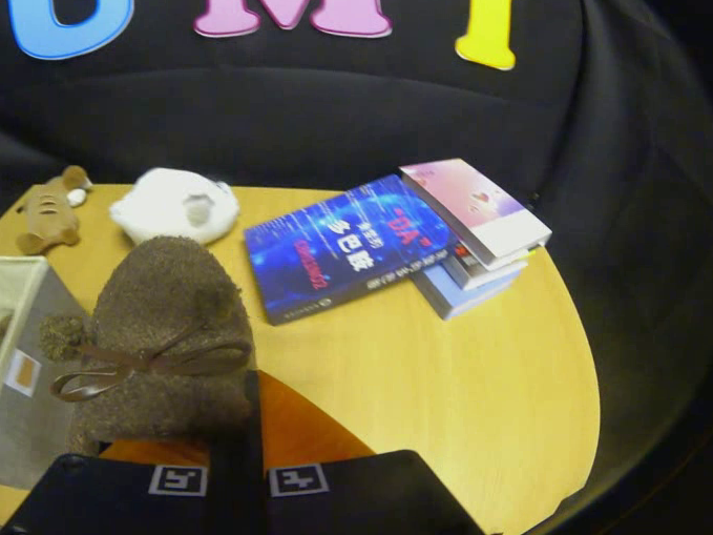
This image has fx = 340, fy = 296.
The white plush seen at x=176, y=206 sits 417 millimeters from the camera.
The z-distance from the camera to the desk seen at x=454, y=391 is 398 millimeters.
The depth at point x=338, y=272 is 430 millimeters.
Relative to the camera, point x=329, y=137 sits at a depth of 665 millimeters.
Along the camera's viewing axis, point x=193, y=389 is 104 millimeters out.
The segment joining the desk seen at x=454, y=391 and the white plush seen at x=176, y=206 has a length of 463 millimeters.
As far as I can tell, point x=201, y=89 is 522 millimeters from the camera.
